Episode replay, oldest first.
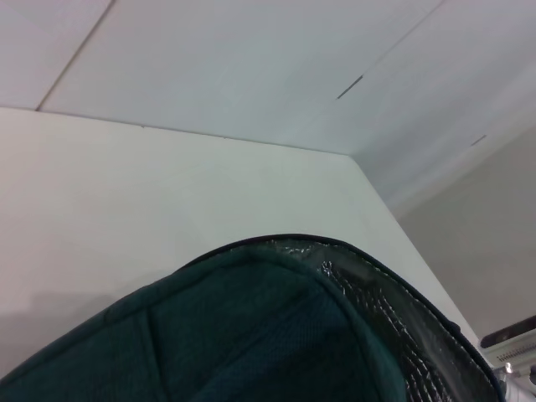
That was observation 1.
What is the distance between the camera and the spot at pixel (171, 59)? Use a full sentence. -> The z-distance from the camera to the spot at pixel (171, 59) is 43.9 centimeters.
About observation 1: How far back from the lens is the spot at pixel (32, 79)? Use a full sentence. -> In camera coordinates, the spot at pixel (32, 79) has a depth of 38.7 centimeters.
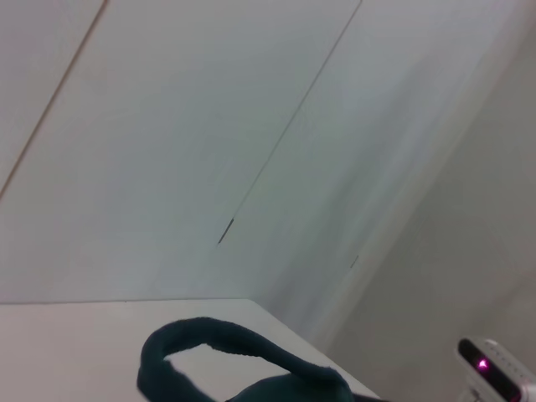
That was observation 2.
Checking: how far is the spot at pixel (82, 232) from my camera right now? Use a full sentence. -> Judging by eye, the spot at pixel (82, 232) is 52.4 centimeters from the camera.
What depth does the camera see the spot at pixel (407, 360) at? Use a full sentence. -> The spot at pixel (407, 360) is at a depth of 163.9 centimeters.
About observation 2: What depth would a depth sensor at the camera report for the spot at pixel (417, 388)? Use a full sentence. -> The distance from the camera to the spot at pixel (417, 388) is 162.4 centimeters.
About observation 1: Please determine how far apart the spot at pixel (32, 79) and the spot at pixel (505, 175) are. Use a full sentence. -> A straight line from the spot at pixel (32, 79) to the spot at pixel (505, 175) would be 144.8 centimeters long.
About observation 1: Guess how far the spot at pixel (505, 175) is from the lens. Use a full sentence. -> The camera's distance to the spot at pixel (505, 175) comes out to 152.8 centimeters.
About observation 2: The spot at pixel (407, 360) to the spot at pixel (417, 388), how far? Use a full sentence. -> The segment joining the spot at pixel (407, 360) and the spot at pixel (417, 388) has a length of 8.8 centimeters.
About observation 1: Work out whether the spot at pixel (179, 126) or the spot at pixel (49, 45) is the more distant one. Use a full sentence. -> Out of the spot at pixel (179, 126) and the spot at pixel (49, 45), the one further from the camera is the spot at pixel (179, 126).
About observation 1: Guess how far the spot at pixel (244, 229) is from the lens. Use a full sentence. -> Relative to the camera, the spot at pixel (244, 229) sits at a depth of 54.1 centimeters.
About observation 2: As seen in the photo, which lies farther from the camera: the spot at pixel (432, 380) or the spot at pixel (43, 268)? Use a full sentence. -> Measured from the camera, the farther of the spot at pixel (432, 380) and the spot at pixel (43, 268) is the spot at pixel (432, 380).
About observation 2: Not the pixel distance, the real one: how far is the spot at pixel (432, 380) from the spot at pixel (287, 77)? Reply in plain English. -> Straight-line distance, the spot at pixel (432, 380) to the spot at pixel (287, 77): 129.2 centimeters.
